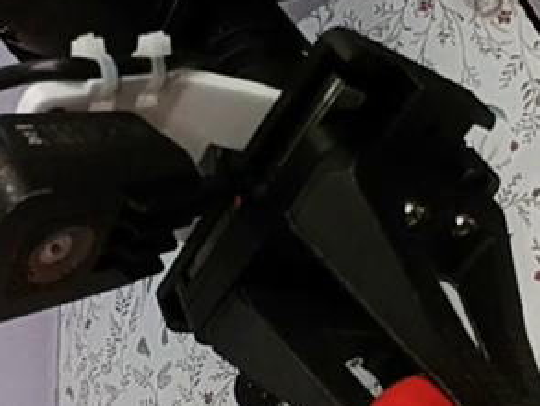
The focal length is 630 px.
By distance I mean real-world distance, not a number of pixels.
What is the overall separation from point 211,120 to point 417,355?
0.075 meters

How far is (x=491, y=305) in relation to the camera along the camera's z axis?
14.9 centimetres

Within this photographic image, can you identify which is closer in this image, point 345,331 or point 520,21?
point 345,331

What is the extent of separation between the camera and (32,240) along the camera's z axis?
0.341ft

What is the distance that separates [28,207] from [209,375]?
1.671 feet

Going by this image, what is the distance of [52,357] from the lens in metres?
0.834

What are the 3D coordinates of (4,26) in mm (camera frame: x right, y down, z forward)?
(-82, -52, 176)

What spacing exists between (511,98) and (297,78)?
0.349 metres

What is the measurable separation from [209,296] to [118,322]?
23.55 inches

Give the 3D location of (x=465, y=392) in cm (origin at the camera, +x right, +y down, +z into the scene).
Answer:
(3.9, 3.9, 12.1)

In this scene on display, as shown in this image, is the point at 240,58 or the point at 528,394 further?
the point at 240,58

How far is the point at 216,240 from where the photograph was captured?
16.5 centimetres

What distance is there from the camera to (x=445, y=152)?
16.7cm

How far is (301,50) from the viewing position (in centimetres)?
20.4

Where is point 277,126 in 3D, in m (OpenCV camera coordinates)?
(0.002, -0.019, 0.156)

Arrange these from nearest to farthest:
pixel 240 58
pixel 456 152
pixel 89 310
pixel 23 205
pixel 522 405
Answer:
pixel 23 205 < pixel 522 405 < pixel 456 152 < pixel 240 58 < pixel 89 310

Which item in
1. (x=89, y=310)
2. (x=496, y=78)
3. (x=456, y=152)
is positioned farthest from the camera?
(x=89, y=310)

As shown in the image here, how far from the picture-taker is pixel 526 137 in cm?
42.8

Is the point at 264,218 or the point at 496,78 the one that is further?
the point at 496,78

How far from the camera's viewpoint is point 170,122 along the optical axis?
0.148 meters

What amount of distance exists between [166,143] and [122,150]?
13 mm

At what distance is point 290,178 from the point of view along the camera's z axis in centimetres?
14.8

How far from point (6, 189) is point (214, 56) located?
118 millimetres
